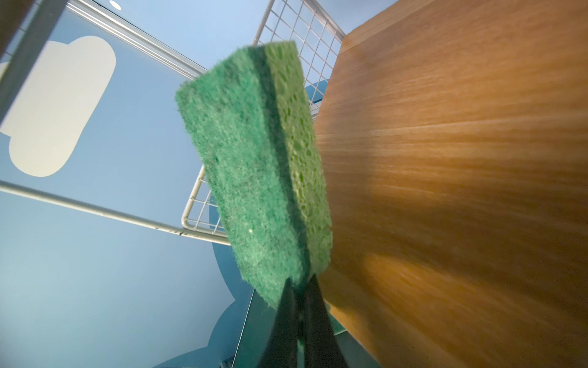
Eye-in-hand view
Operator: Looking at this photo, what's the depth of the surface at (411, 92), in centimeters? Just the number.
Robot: 10.9
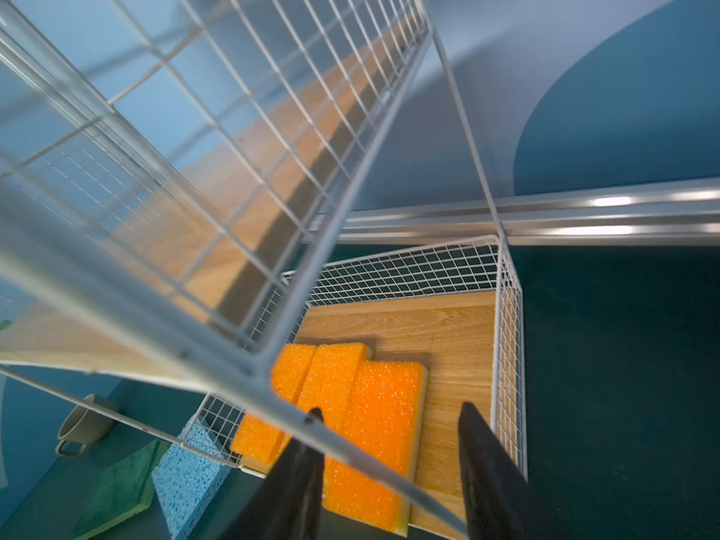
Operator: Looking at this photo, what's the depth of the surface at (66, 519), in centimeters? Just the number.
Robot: 50.0
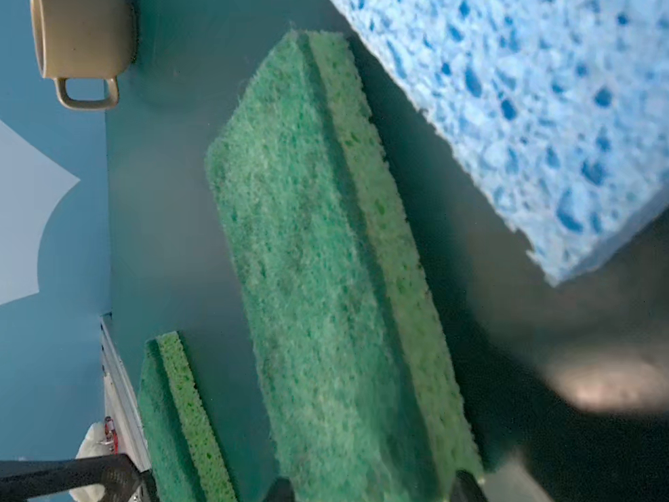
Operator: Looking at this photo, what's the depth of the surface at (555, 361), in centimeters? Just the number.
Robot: 9.0
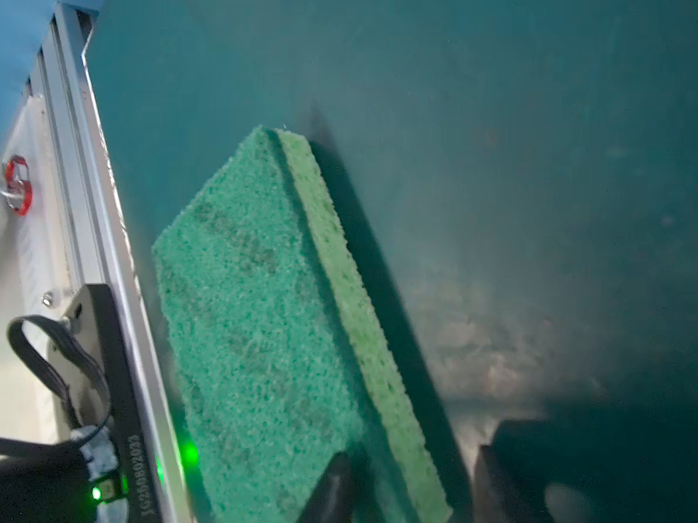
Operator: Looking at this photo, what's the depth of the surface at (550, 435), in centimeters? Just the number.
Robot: 8.5
